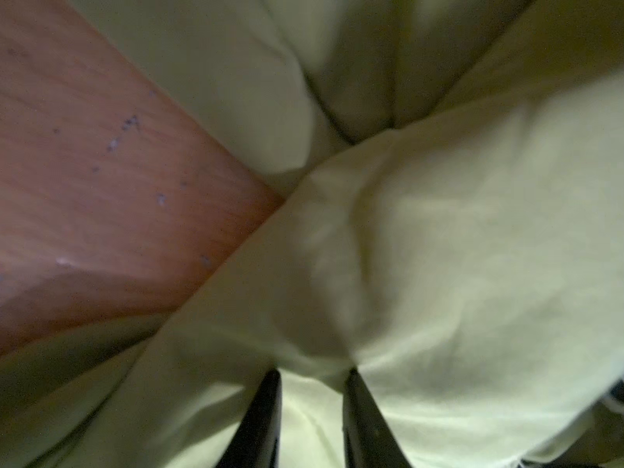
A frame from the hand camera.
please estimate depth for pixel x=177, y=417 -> ~8.4 cm
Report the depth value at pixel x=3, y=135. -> ~6.2 cm
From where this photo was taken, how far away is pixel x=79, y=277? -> ~7.5 cm
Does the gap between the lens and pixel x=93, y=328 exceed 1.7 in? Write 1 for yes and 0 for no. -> 1
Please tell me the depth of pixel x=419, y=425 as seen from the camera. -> ~10.6 cm
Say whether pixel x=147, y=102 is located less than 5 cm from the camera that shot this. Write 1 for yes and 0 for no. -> 0
